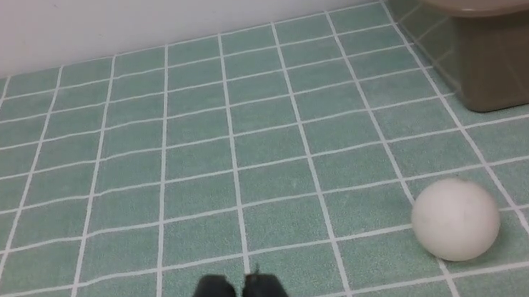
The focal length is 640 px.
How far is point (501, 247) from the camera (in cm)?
31.7
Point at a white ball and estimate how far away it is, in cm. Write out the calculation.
Pixel: (454, 209)
Endpoints: (425, 189), (486, 250)
Span in the image = √((486 - 425)² + (250 - 189)²) = 86 px
Physical span ≈ 3.9 cm
Distance = focal length · physical span / span in the image = 640 · 3.9 / 86 = 29.0 cm
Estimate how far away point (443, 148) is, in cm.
38.3
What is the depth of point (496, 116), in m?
0.40
